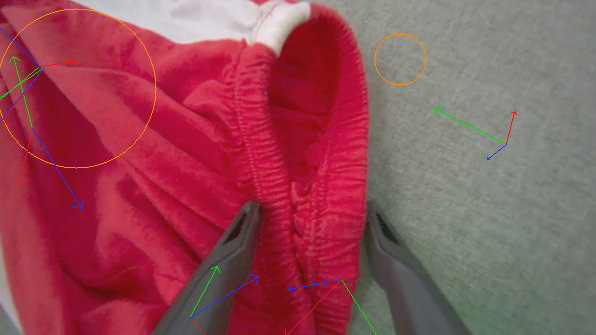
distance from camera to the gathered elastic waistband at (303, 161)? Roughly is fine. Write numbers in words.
ten centimetres
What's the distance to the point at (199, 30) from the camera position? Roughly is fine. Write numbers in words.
twelve centimetres
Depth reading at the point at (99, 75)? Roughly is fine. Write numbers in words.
twelve centimetres
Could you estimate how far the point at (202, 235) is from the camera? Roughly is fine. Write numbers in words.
ten centimetres
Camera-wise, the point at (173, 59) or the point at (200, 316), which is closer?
the point at (200, 316)
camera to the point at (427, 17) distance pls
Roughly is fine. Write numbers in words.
twelve centimetres
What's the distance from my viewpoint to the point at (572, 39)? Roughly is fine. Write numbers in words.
ten centimetres
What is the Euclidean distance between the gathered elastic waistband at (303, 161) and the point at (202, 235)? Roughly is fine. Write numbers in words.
five centimetres
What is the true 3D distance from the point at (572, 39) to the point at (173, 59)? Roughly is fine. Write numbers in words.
eighteen centimetres
